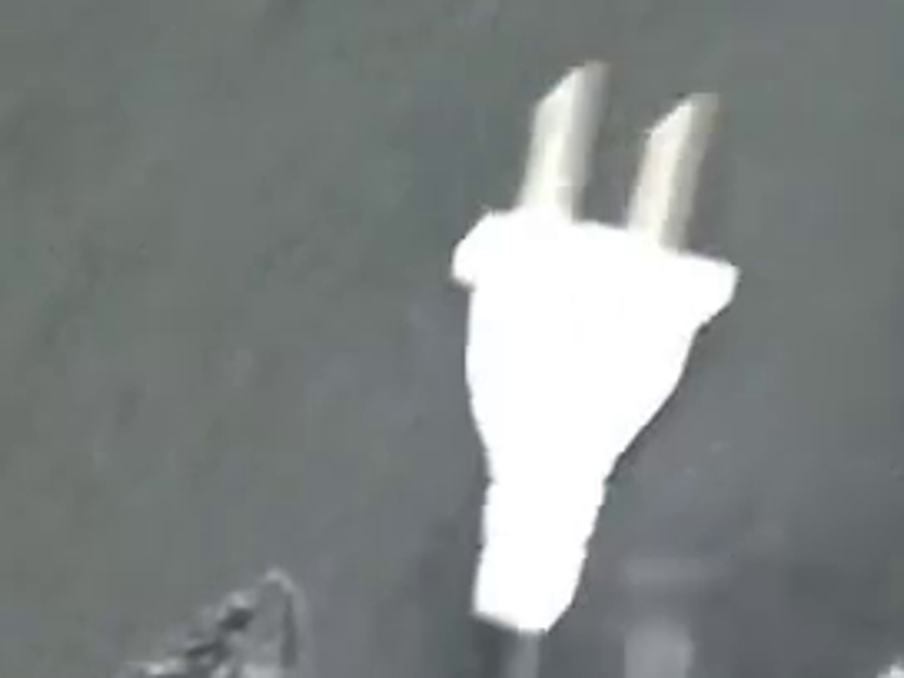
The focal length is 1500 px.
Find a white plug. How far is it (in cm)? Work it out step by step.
Pixel: (586, 320)
Edge pixels: (469, 291), (669, 397)
Apparent span = √((669 − 469)² + (397 − 291)²) = 226 px
True span ≈ 2.5 cm
Depth = focal length × true span / apparent span = 1500 × 2.5 / 226 = 16.6 cm
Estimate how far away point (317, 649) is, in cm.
15.9
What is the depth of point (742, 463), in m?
0.17
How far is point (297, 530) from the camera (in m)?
0.16
